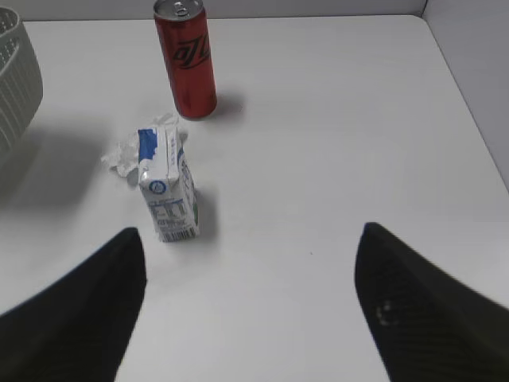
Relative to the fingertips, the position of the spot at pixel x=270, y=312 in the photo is lower.
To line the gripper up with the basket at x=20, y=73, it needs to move 21.2 cm left.
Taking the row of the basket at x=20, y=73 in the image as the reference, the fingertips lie below it.
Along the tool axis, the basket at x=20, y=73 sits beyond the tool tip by 28.2 cm.
